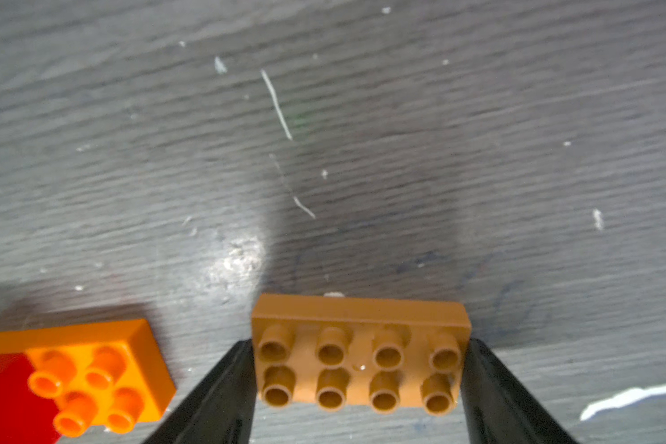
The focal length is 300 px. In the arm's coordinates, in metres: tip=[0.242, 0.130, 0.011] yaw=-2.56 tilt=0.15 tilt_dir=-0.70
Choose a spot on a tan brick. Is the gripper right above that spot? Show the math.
Tan brick: pixel (359, 348)
Where the gripper would land: (370, 353)
Error right in the image ≈ -0.003 m
Error up in the image ≈ 0.008 m
Image right, in the arm's axes = (cos(yaw), sin(yaw)) = (cos(-2.56), sin(-2.56)) = (-0.836, -0.549)
Image up, in the arm's axes = (-sin(yaw), cos(yaw)) = (0.549, -0.836)
Move = error right · image right + error up · image up = -0.003 · (-0.836, -0.549) + 0.008 · (0.549, -0.836) = (0.007, -0.005) m
New position = tip + move = (0.242, 0.130) + (0.007, -0.005) = (0.249, 0.125) m
Distance to move = √(0.007² + (-0.005)²) = 0.009 m
Lined up (within 0.02 m)? 0.009 < 0.02, so yes
